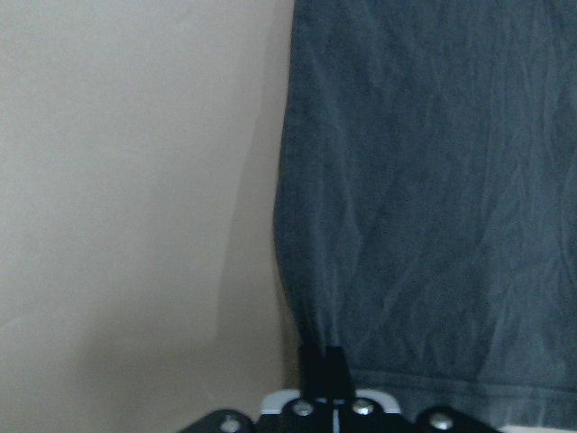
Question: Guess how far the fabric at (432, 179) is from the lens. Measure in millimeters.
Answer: 222 millimeters

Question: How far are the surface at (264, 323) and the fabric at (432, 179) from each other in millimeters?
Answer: 120 millimeters

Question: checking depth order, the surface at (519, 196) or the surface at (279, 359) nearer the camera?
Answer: The surface at (279, 359)

